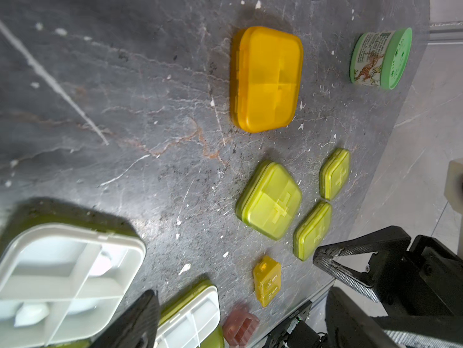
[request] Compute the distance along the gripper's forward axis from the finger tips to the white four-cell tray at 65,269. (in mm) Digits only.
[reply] 20
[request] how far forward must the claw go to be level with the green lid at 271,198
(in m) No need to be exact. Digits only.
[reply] 0.13
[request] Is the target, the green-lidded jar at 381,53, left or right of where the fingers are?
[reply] right
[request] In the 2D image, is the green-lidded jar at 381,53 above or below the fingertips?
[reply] above
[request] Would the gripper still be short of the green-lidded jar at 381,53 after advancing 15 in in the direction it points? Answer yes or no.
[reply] no
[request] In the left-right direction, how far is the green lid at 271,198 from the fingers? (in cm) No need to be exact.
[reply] 3 right
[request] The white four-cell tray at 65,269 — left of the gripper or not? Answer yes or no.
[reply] yes
